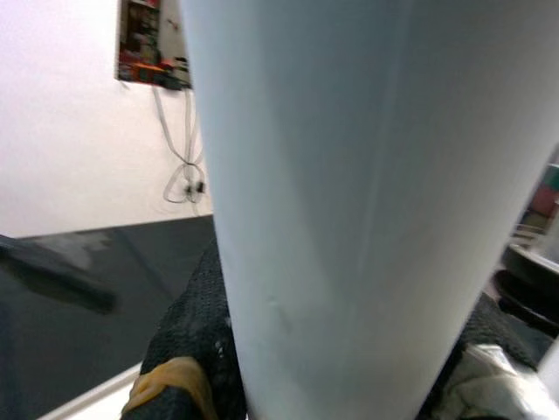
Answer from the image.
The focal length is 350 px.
### distance from camera to the surface at <355, 268>?
[1] 53 millimeters
[2] 108 millimeters
1

### What's the as-the-crow-flies distance from the surface at <244, 46> to the surface at <342, 115>? Measure in mm.
14 millimeters

### Depth reading at the surface at <320, 123>?
[1] 76 millimeters
[2] 26 millimeters
[3] 132 millimeters
[4] 44 millimeters
4

### please estimate depth for the surface at <440, 90>
[1] 43 millimeters
[2] 30 millimeters
1

